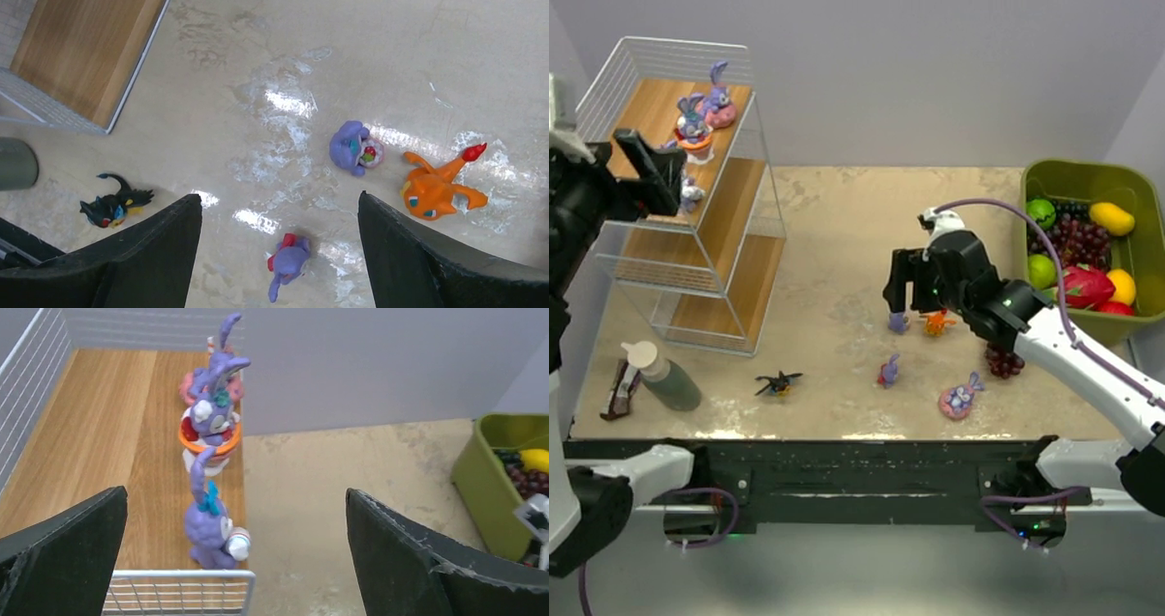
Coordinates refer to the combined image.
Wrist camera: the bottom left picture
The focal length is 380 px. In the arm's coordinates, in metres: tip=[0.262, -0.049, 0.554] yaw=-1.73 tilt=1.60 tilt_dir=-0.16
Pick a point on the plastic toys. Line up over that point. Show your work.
Plastic toys: pixel (212, 425)
Where the gripper would land: (223, 608)
Offset right in the image ≈ -0.015 m
Offset up in the image ≈ 0.107 m
Image right, in the arm's axes = (cos(yaw), sin(yaw)) = (cos(-1.73), sin(-1.73)) = (-0.159, -0.987)
Image up, in the arm's axes = (-sin(yaw), cos(yaw)) = (0.987, -0.159)
Move = offset right × image right + offset up × image up = -0.015 × (-0.159, -0.987) + 0.107 × (0.987, -0.159) = (0.108, -0.002) m
Target = tip + move = (0.262, -0.049) + (0.108, -0.002) = (0.370, -0.051) m
Length of the move = √(0.108² + (-0.002)²) = 0.108 m
Lined up already (within 0.02 m)? 0.108 ≥ 0.02, so no
